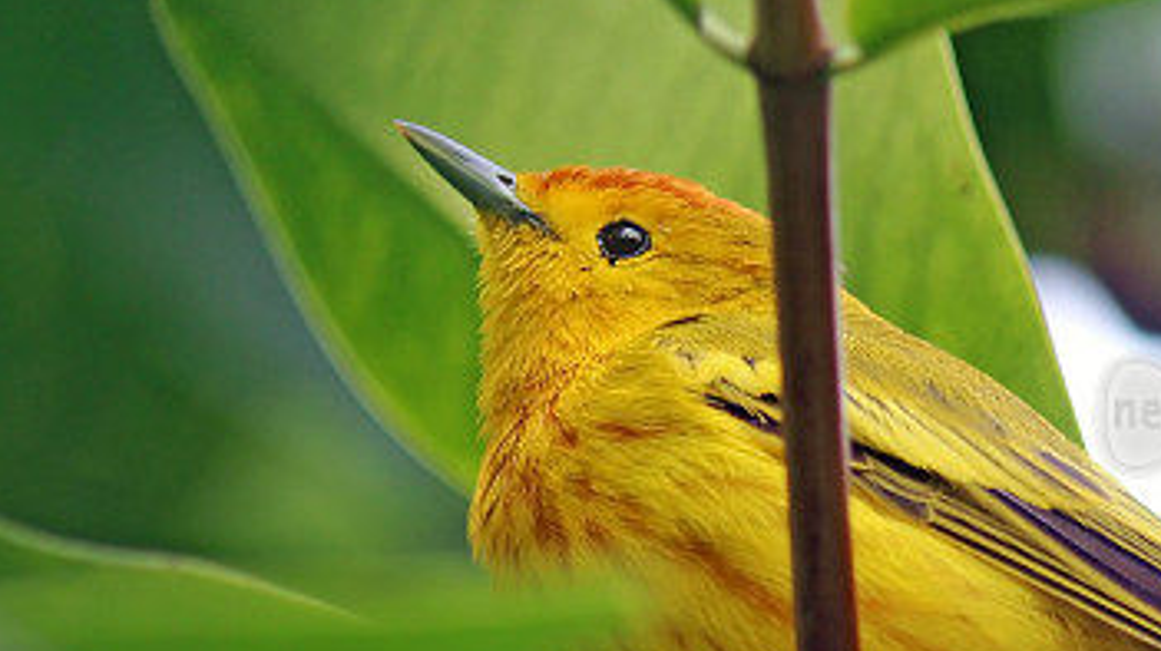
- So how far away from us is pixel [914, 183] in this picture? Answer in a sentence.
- The range from the camera to pixel [914, 183] is 14.8 inches.
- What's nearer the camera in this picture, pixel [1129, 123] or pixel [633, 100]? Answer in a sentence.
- For pixel [1129, 123] versus pixel [633, 100], closer to the camera is pixel [633, 100].
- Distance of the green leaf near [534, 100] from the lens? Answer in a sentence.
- The camera depth at the green leaf near [534, 100] is 14.8 inches.
